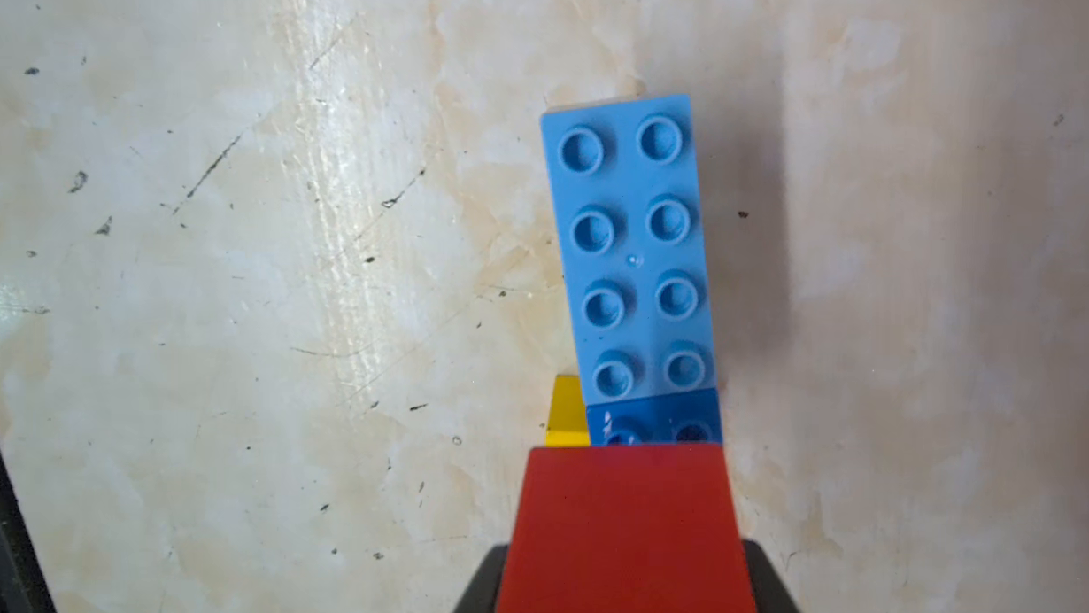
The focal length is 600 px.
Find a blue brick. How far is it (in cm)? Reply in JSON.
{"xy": [622, 148], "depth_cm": 12.5}
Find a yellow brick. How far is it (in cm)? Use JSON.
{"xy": [563, 414], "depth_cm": 18.1}
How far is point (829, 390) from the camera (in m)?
0.205
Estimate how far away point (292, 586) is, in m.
0.221
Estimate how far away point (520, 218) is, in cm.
18.7
